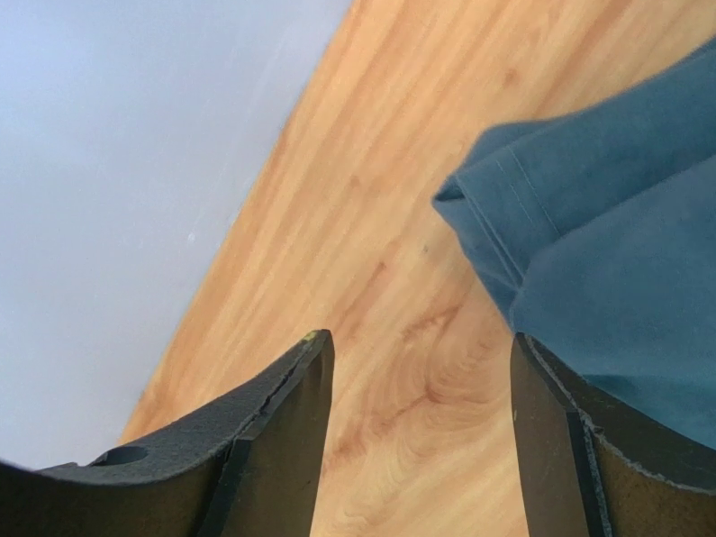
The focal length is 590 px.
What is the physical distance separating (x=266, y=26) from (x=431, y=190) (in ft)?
0.36

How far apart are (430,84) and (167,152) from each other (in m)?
0.13

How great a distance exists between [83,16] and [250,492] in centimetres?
22.6

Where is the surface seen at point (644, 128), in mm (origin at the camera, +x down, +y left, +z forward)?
(-48, -98, 190)

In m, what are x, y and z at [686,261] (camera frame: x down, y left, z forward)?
(-0.002, -0.099, 0.165)

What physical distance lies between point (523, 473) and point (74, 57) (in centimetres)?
23.3

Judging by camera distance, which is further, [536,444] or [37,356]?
[37,356]

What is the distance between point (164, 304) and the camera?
0.36m

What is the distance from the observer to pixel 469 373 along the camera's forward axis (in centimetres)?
25.5

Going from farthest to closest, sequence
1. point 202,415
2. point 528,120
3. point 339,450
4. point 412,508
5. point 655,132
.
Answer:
point 339,450
point 412,508
point 528,120
point 655,132
point 202,415

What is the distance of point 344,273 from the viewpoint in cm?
29.7

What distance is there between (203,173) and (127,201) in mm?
39

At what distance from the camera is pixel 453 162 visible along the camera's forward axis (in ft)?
0.85

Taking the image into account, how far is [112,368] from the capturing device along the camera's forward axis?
0.36 meters

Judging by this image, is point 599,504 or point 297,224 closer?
point 599,504

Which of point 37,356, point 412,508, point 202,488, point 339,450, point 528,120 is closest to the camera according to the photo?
point 202,488

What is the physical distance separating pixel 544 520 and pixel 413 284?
17.3cm

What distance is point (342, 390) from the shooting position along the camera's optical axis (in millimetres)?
298

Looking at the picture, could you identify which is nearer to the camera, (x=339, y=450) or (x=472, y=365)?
(x=472, y=365)

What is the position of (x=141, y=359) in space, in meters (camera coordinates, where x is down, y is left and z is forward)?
(0.056, 0.131, 0.374)

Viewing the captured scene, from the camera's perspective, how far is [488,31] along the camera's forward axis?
250mm

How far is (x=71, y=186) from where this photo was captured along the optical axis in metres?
0.28

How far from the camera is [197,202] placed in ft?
1.06
